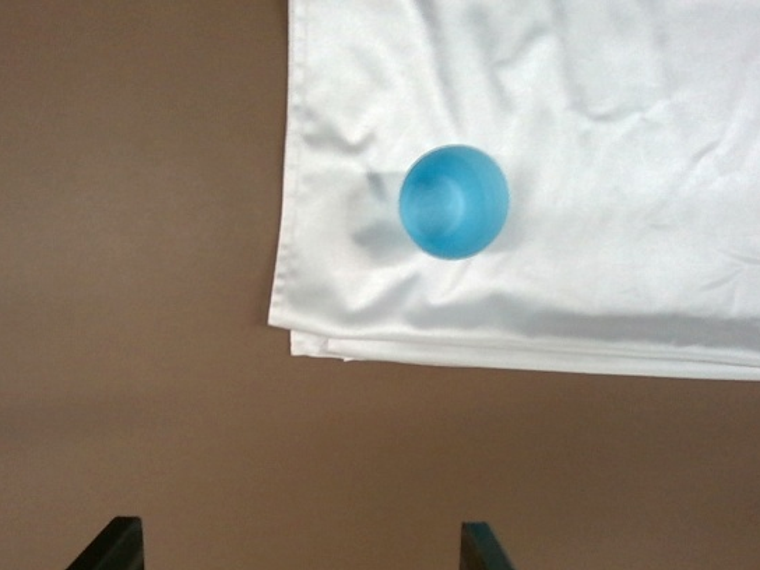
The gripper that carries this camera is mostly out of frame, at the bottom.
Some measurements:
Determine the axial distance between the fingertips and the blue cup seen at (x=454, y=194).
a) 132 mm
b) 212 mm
b
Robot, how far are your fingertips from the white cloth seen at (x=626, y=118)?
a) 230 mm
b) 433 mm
b
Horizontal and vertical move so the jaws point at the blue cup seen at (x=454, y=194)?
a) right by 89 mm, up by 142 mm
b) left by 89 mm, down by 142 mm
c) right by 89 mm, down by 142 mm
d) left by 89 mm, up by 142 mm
a
